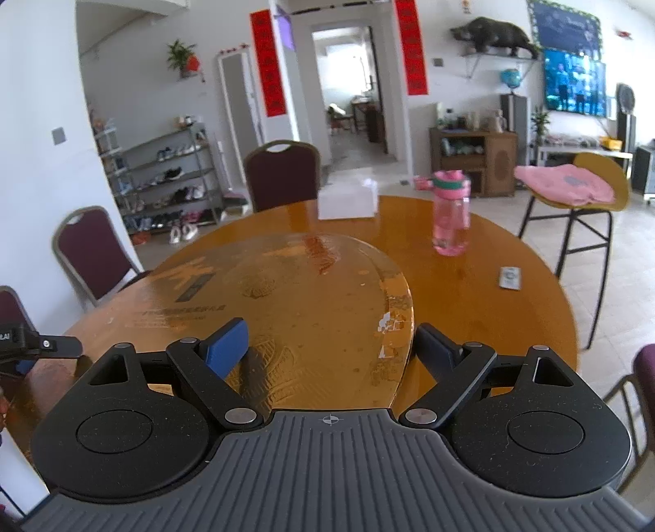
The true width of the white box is 104 mm.
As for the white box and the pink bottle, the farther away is the white box.
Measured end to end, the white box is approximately 168 mm.
